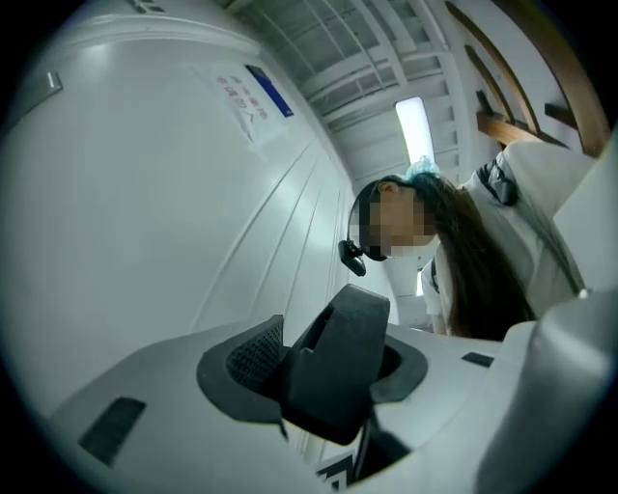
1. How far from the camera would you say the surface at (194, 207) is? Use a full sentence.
Looking through the camera, the surface at (194, 207) is about 0.172 meters away.
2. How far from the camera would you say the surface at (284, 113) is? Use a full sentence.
Looking through the camera, the surface at (284, 113) is about 0.445 meters away.
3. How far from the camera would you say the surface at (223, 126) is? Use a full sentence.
Looking through the camera, the surface at (223, 126) is about 0.224 meters away.
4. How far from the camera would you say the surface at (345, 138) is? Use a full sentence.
Looking through the camera, the surface at (345, 138) is about 1.099 meters away.
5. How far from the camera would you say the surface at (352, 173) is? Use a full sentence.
Looking through the camera, the surface at (352, 173) is about 1.351 meters away.
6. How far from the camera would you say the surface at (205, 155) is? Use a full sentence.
Looking through the camera, the surface at (205, 155) is about 0.191 meters away.
